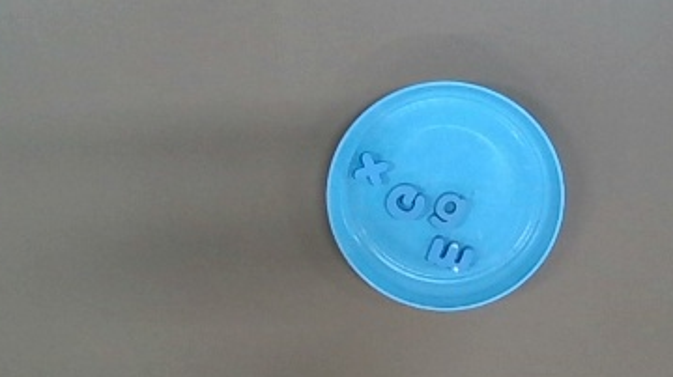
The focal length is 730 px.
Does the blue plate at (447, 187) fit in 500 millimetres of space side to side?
Yes
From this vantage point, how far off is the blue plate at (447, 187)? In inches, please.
24.5 inches
